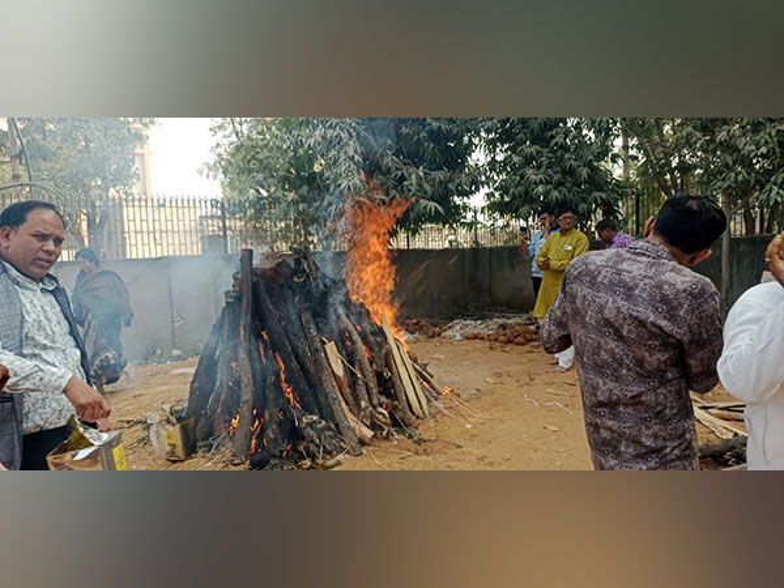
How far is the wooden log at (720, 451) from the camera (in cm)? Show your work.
Endpoints: (699, 457), (746, 448)
True size: about 22.8 cm
Apparent size = sqrt((746 - 699)^2 + (457 - 448)^2) = 48 px
Focal length: about 530 px
Depth = focal length * true size / apparent size = 530 * 22.8 / 48 = 251.8 cm
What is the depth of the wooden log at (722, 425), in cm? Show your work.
Endpoints: (693, 405), (744, 436)
True size: about 29.4 cm
Apparent size = sqrt((744 - 693)^2 + (436 - 405)^2) = 60 px
Depth = focal length * true size / apparent size = 530 * 29.4 / 60 = 259.7 cm
